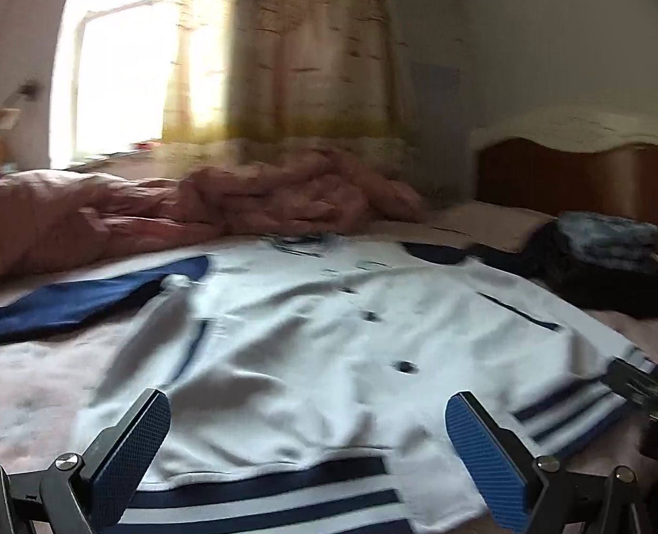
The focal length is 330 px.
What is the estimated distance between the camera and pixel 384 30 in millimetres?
1224

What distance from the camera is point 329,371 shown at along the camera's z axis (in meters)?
0.259

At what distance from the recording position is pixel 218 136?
4.148ft

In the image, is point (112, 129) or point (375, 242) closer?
point (375, 242)

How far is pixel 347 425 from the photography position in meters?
0.180

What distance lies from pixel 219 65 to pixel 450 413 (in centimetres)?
151.3

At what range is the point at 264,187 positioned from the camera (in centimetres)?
93.0

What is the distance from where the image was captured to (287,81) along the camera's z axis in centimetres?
131.5

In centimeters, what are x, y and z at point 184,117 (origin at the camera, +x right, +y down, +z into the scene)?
(-61.6, -67.4, 121.7)

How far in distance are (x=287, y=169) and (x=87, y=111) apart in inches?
53.54

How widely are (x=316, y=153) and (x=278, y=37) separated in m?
0.753

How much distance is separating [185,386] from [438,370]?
0.202 meters

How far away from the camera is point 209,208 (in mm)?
881

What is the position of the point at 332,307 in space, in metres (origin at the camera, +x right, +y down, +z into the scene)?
(0.005, 0.050, 0.402)

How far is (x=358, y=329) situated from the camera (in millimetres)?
340

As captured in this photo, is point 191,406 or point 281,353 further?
point 281,353

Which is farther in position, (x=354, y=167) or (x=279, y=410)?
(x=354, y=167)
